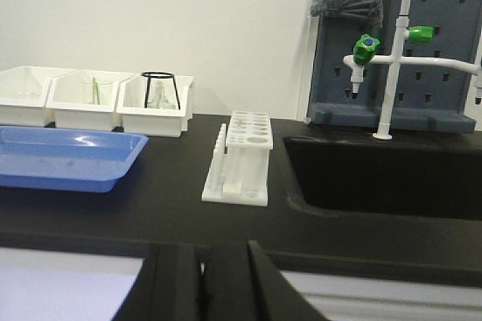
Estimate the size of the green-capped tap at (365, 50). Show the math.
True span ≈ 4.1 cm
Endpoints: (354, 45), (374, 55)
Apparent span = √((374 - 354)² + (55 - 45)²) = 22 px
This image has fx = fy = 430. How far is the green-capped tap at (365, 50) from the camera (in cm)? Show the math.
Depth = focal length · true span / apparent span = 430 · 4.1 / 22 = 80.1 cm
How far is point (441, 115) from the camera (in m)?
1.108
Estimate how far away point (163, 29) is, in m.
1.180
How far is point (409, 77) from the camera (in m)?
1.134
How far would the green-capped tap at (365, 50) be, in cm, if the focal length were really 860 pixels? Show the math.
Depth = focal length · true span / apparent span = 860 · 4.1 / 22 = 160.3 cm
